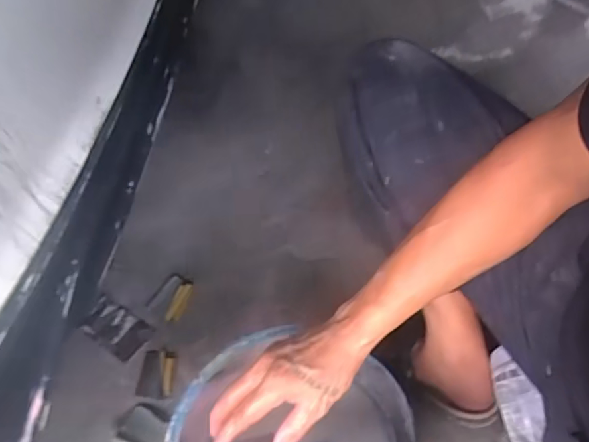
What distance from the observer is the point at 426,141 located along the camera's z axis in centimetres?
51.6

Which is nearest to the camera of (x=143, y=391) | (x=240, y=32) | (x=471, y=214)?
(x=471, y=214)

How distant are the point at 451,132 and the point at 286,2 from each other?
2.914 feet

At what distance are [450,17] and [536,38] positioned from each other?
0.204 m

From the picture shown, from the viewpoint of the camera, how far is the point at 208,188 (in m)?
0.972

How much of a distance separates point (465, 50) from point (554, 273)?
0.821m

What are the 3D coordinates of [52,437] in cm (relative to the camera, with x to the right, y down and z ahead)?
(-36.1, 32.4, 77.2)

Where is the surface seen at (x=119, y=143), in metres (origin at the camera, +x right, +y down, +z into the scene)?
(-0.198, -0.088, 0.582)

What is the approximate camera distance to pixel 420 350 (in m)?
0.698

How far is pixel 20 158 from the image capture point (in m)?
0.410

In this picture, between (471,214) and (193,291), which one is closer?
(471,214)

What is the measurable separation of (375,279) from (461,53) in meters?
0.846

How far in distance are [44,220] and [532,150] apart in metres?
0.421

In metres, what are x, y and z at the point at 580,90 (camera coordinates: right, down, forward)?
(0.222, -0.101, 0.380)

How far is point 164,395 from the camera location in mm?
787

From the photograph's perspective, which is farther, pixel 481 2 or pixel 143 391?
pixel 481 2

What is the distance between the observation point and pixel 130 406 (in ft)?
2.646

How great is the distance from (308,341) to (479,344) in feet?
0.888

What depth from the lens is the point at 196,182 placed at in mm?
972

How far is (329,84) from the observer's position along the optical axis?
1.188 m

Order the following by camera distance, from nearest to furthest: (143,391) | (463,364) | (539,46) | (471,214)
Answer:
1. (471,214)
2. (463,364)
3. (143,391)
4. (539,46)

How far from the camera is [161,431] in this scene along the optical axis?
2.461 feet

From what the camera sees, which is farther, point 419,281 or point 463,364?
point 463,364
